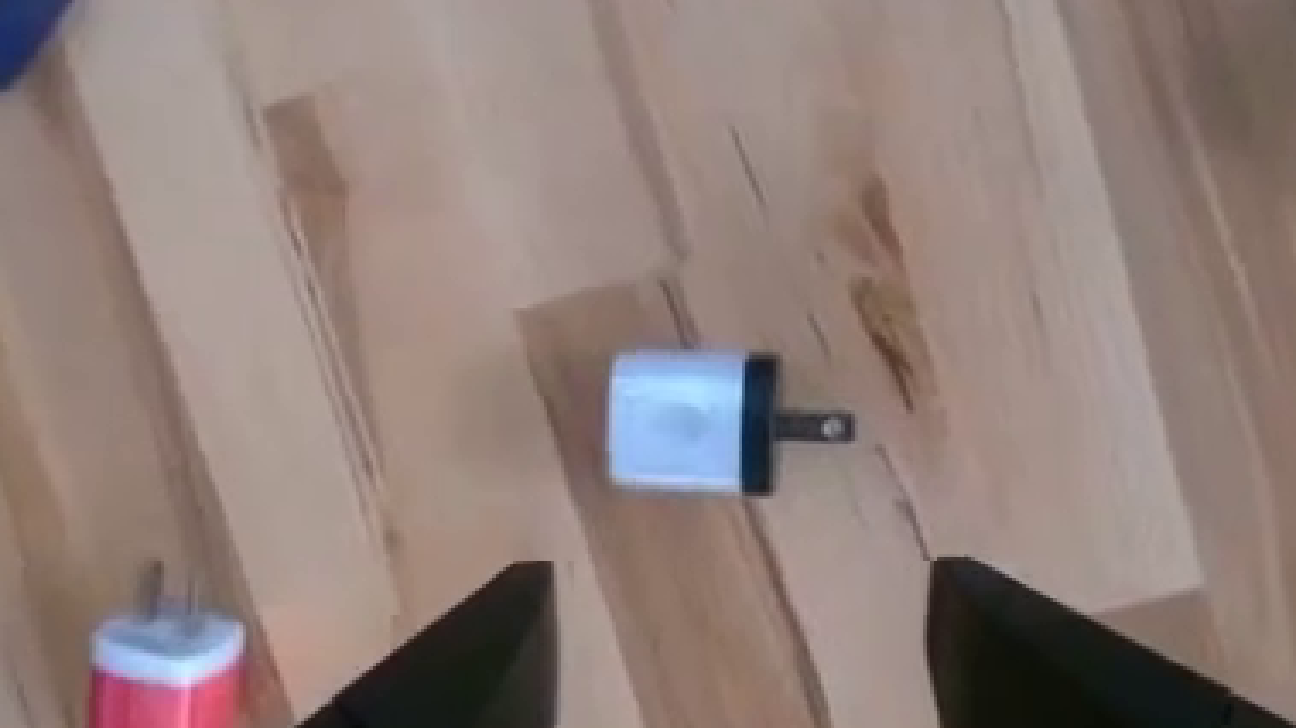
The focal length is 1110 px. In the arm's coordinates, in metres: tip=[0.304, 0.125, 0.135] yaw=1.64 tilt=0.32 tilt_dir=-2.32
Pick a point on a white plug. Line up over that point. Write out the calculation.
White plug: pixel (695, 428)
Going straight down, the gripper lands at: (847, 416)
Offset right in the picture ≈ -0.029 m
Offset up in the picture ≈ 0.000 m
Picture right, in the arm's axes = (cos(yaw), sin(yaw)) = (cos(1.64), sin(1.64)) = (-0.069, 0.998)
Picture up, in the arm's axes = (-sin(yaw), cos(yaw)) = (-0.998, -0.069)
Move = offset right · picture right + offset up · picture up = -0.029 · (-0.069, 0.998) + 0.000 · (-0.998, -0.069) = (0.002, -0.029) m
Target = tip + move = (0.304, 0.125) + (0.002, -0.029) = (0.306, 0.096) m
Length of the move = √(0.002² + (-0.029)²) = 0.029 m
Already lined up (within 0.02 m)? 0.029 ≥ 0.02, so no
